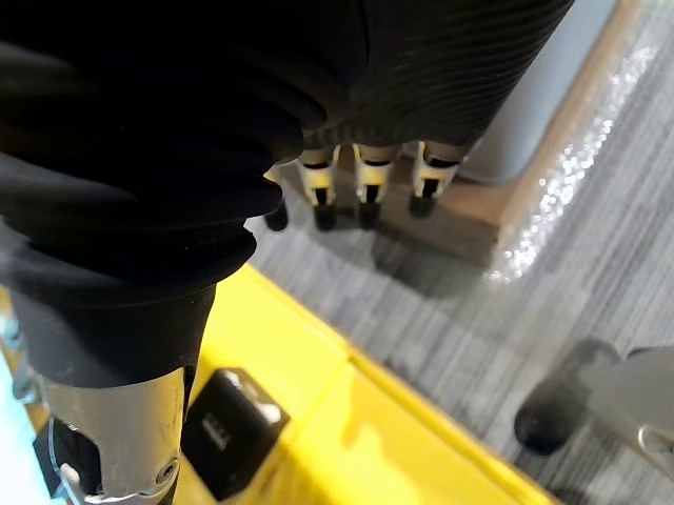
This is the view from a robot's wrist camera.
[request] What is the distance between the camera and the spot at 271,411? (Unit: centimeters) Round it. Number only.
[reply] 38
[request] Guess how far the grey floor at pixel 504,347 is from the lens. (Unit: centimeters) Round it. Number only.
[reply] 51
[request] Depth estimate for the spot at 515,173, please. (Unit: centimeters) Round it. Number only.
[reply] 40
